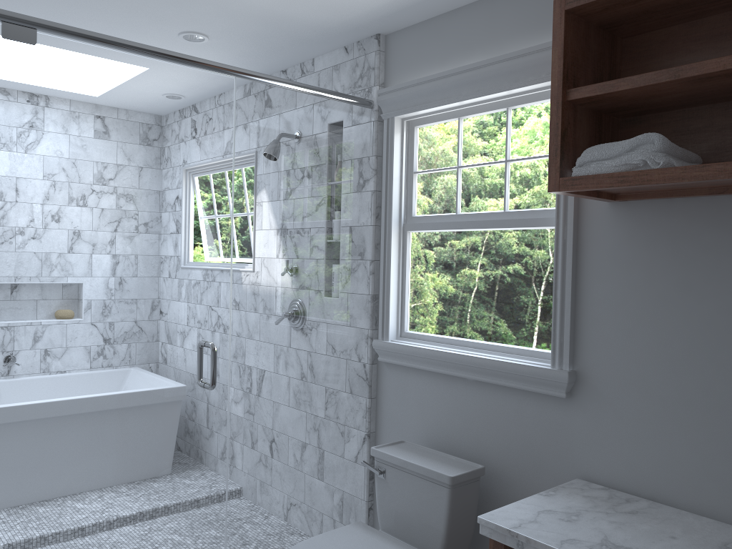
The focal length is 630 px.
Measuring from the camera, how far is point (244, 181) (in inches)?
261

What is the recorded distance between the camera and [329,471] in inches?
208

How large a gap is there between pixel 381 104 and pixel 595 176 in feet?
4.51

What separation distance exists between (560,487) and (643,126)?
3.92 ft

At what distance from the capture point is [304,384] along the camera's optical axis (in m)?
5.45

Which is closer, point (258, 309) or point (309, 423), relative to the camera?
point (309, 423)

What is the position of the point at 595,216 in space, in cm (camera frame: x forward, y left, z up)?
(215, -78, 19)

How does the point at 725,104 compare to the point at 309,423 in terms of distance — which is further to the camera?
the point at 309,423

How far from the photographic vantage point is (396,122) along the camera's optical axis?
9.42 ft

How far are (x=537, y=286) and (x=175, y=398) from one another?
10.3m

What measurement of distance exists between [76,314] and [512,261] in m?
10.4

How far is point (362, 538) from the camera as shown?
236cm

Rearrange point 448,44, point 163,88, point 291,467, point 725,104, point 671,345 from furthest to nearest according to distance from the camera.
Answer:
point 163,88 > point 291,467 > point 448,44 > point 671,345 > point 725,104

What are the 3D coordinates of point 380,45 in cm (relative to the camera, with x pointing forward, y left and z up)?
(294, -7, 106)

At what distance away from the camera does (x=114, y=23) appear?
2.90 metres

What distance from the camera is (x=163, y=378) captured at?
5654mm

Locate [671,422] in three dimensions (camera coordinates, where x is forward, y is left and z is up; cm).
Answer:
(195, -94, -46)

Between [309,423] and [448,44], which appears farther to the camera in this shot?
[309,423]

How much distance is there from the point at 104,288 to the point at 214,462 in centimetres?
200

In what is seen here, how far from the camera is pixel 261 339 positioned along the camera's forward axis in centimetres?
566

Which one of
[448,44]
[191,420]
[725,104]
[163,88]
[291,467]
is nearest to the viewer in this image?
[725,104]

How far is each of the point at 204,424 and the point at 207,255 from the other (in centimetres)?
180

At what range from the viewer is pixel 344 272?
599 cm
